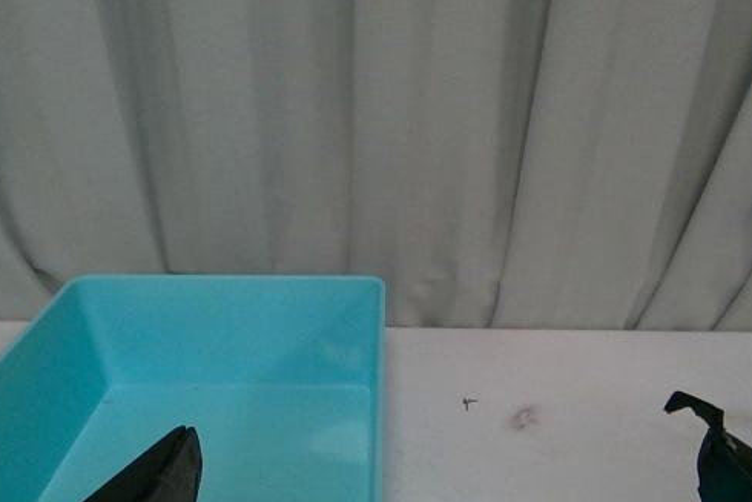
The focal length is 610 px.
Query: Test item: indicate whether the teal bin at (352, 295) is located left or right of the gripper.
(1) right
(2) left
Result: (2) left
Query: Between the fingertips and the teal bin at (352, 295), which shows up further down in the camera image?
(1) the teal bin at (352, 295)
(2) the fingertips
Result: (2) the fingertips
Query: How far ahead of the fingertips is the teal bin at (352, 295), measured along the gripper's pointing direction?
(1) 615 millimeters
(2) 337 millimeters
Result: (2) 337 millimeters
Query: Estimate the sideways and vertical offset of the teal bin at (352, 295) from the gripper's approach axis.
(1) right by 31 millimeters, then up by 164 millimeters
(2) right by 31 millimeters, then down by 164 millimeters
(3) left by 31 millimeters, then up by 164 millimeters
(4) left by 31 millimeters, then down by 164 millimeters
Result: (4) left by 31 millimeters, then down by 164 millimeters
